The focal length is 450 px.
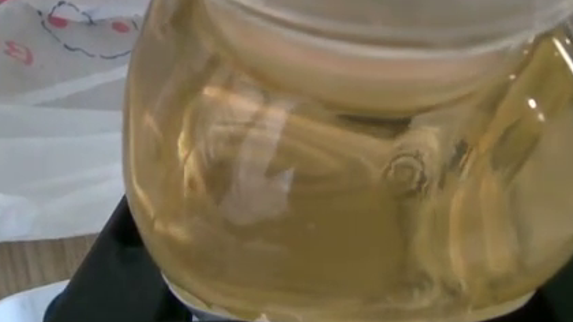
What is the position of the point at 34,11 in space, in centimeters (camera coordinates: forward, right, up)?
(27.5, -15.8, 9.4)

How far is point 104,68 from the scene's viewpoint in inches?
11.55

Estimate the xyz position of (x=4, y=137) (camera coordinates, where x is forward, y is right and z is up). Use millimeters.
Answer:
(220, -139, 12)

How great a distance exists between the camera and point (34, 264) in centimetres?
20.6

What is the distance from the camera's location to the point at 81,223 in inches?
7.52

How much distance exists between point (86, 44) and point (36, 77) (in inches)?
1.90

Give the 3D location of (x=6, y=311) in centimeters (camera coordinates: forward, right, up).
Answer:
(14.1, -8.7, -4.7)

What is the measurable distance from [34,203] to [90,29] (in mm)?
168

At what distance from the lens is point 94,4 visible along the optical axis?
302 millimetres

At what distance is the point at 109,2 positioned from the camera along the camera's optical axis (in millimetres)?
309

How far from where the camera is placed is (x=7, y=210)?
0.166 metres

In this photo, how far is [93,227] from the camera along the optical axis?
0.196m

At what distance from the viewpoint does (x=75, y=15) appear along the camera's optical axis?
29.5cm

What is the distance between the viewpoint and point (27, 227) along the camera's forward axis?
0.171 meters
